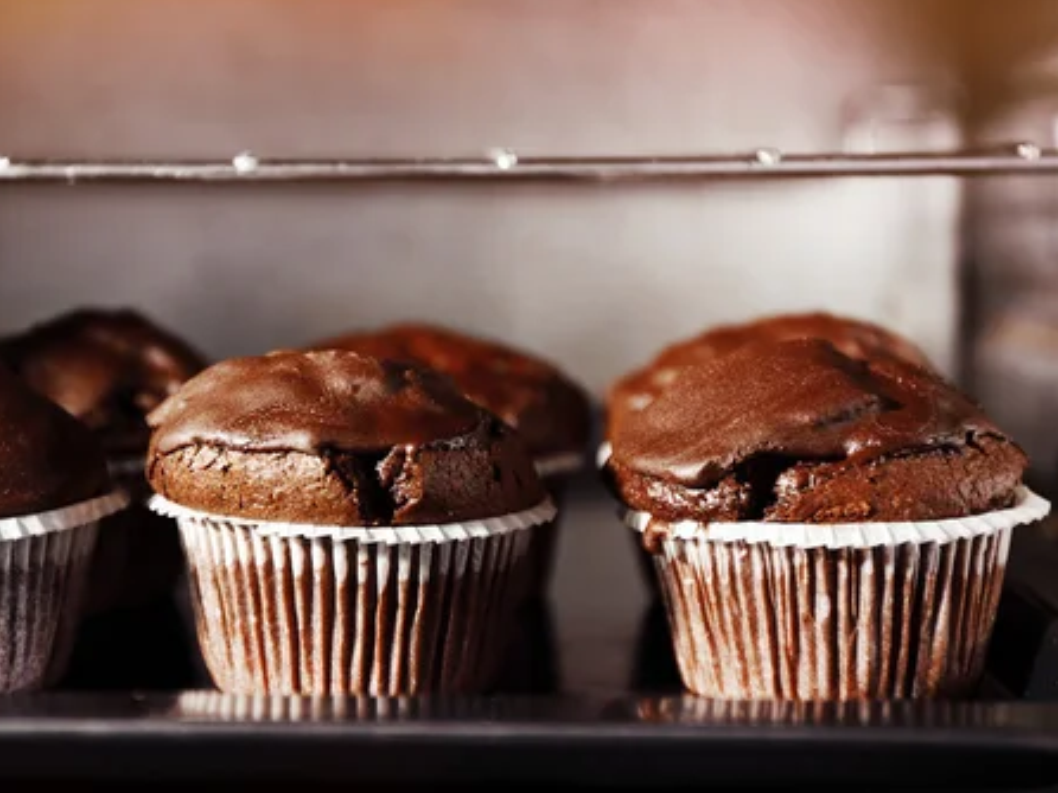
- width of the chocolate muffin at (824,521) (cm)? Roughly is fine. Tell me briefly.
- The chocolate muffin at (824,521): about 7 centimeters.
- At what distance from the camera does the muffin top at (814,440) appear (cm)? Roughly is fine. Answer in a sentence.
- The muffin top at (814,440) sits about 41 centimeters away.
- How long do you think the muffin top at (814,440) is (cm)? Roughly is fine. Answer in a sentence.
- It's about 7 centimeters long.
